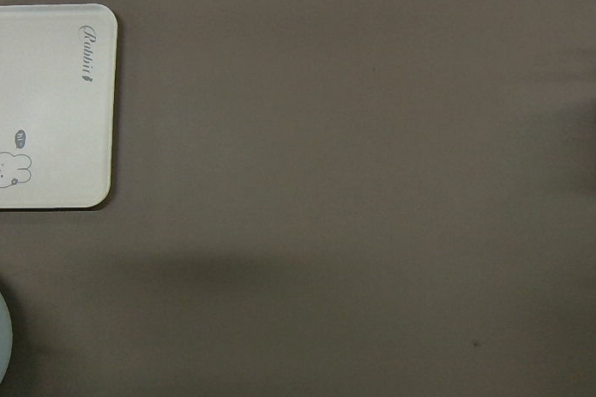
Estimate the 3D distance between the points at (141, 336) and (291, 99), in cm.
40.6
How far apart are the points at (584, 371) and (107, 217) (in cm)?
71.8
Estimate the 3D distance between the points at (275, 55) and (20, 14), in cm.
39.0
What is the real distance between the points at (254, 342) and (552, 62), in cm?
60.3
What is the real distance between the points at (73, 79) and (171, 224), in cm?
26.4
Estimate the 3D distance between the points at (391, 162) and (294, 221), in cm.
16.6
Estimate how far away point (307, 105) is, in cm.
87.6
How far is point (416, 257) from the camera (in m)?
0.850
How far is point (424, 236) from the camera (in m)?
0.852
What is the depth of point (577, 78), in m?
0.881
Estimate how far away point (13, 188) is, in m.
0.855
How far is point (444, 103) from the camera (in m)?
0.877
